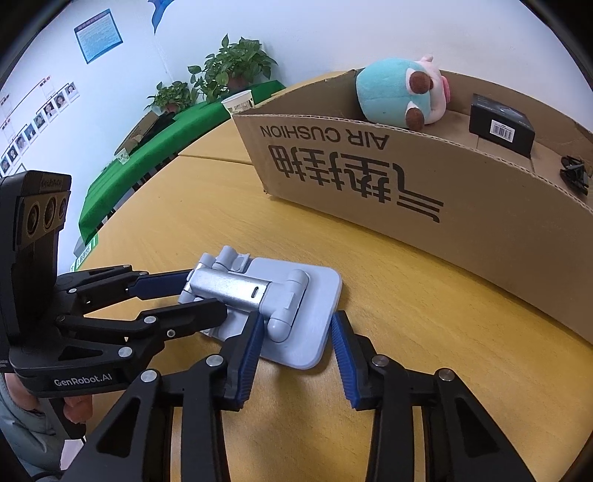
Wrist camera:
| the surface at (324, 368) → the surface at (261, 435) length | 5.3 cm |
| the surface at (231, 282) → the surface at (363, 265) length | 8.5 cm |
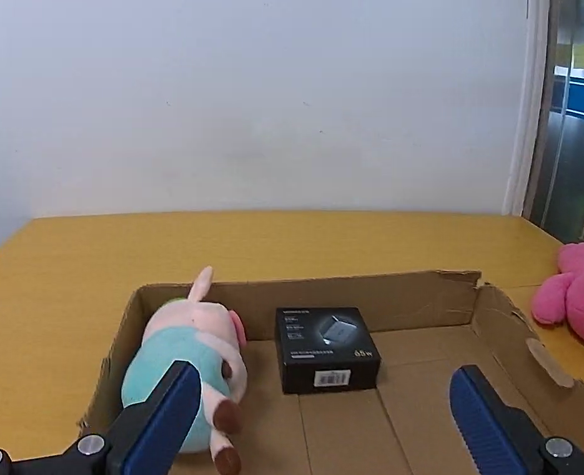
| the surface at (455, 268) → the surface at (286, 420) length | 46.0 cm |
| the surface at (460, 385) → the surface at (32, 186) length | 102.1 cm |
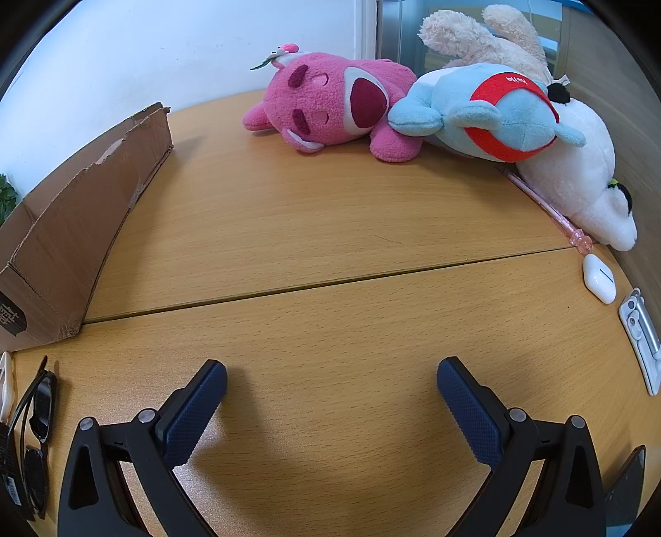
| the surface at (219, 215) → the surface at (410, 481) length | 19.3 cm |
| the surface at (317, 271) → the surface at (440, 181) length | 14.5 cm |
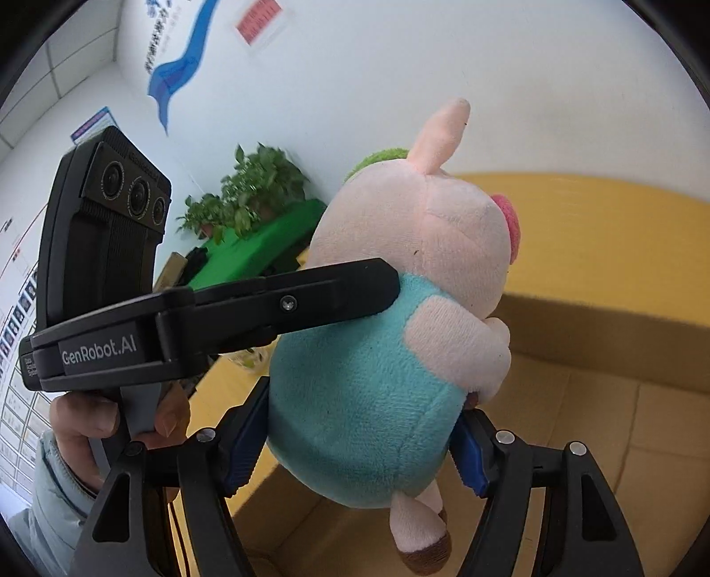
| the surface at (416, 491) → the surface at (301, 447) length | 5.0 cm |
| the surface at (400, 383) → the surface at (311, 178) length | 108.3 cm |
